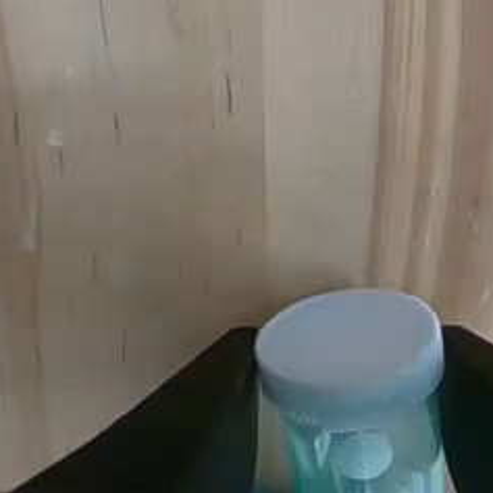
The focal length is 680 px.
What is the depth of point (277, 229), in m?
0.102
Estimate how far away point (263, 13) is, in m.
0.092
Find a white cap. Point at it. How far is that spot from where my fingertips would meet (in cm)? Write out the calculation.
Where the fingertips would meet: at (360, 353), depth ≈ 10.9 cm
White cap: at (350, 350), depth ≈ 9.6 cm
Forward = object depth - fingertip depth = 9.6 - 10.9 = -1.3 cm
Right of the fingertips ≈ -0.3 cm
Down from the fingertips ≈ -0.3 cm
Distance = √(forward² + right² + down²) = √((-1.3)² + (-0.3)² + (-0.3)²) = 1.4 cm
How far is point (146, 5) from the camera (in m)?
0.090
